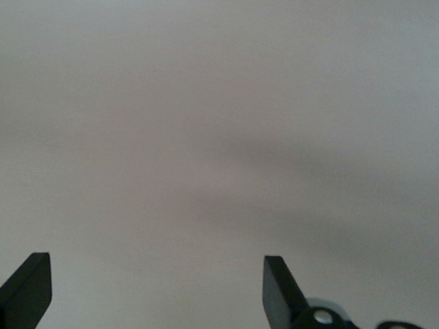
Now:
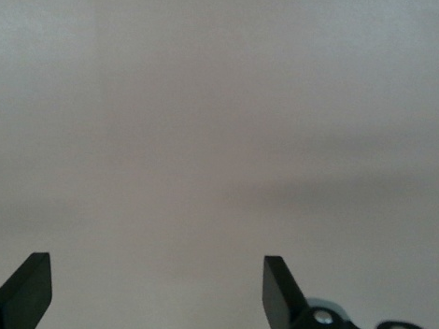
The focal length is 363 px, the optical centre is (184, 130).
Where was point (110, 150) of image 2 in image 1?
[285, 151]
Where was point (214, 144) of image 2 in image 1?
[400, 181]
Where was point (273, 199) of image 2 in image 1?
[436, 258]
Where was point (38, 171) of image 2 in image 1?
[198, 147]
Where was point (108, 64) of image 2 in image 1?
[322, 58]
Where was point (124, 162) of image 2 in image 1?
[295, 168]
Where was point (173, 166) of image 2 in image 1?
[345, 190]
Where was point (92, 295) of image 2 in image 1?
[201, 290]
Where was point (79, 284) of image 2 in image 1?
[193, 275]
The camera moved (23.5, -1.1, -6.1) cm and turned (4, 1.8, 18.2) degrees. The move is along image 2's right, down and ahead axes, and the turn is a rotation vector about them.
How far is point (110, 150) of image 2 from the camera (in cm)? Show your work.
Same point in image 1: (285, 151)
Lens distortion: small
Without the rotation = (285, 151) rotated by (-4, -1.8, -18.2) degrees = (279, 145)
Parallax in x = 279 - 110 = 169 px
Pixels from centre = 279 - 184 = 95 px
Depth = (focal length · move right - pixels from centre · move ahead) / parallax = (363 · 23.5 - 95 · (-6.1)) / 169 = (8530.5 - (-579.5)) / 169 = 9110 / 169 = 53.9 cm
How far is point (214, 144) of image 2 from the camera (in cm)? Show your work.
Same point in image 1: (400, 181)
Lens distortion: small
Without the rotation = (400, 181) rotated by (-4, -1.8, -18.2) degrees = (395, 138)
Parallax in x = 395 - 214 = 181 px
Pixels from centre = 395 - 184 = 211 px
Depth = (focal length · move right - pixels from centre · move ahead) / parallax = (363 · 23.5 - 211 · (-6.1)) / 181 = (8530.5 - (-1287.1)) / 181 = 9817.6 / 181 = 54.2 cm
